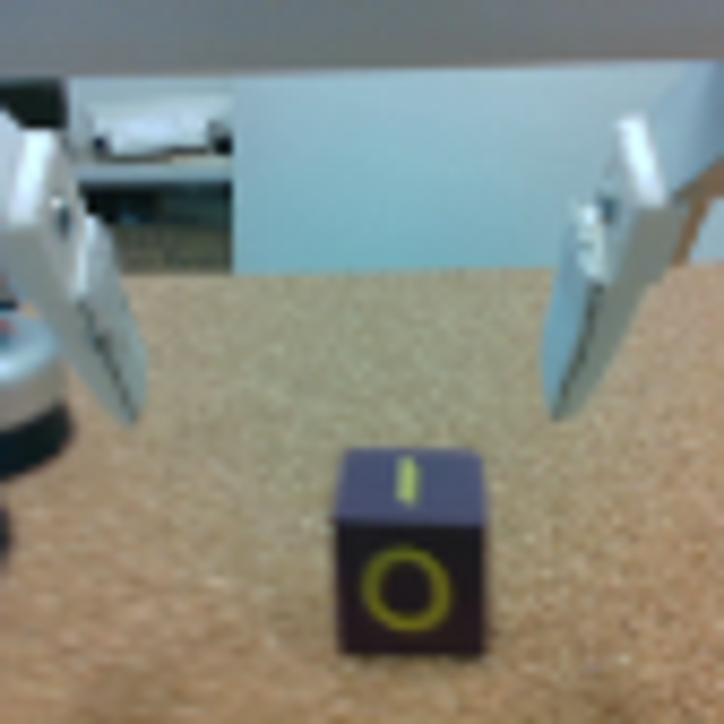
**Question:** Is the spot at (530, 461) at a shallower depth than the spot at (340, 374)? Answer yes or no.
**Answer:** yes

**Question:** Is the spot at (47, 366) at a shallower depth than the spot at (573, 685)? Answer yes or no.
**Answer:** no

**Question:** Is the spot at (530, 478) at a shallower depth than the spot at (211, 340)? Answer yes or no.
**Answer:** yes

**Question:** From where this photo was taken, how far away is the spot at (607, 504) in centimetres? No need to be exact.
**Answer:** 26 centimeters

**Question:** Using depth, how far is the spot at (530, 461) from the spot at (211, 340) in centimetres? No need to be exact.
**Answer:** 16 centimeters

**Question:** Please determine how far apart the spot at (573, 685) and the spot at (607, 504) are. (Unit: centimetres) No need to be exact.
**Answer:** 8 centimeters

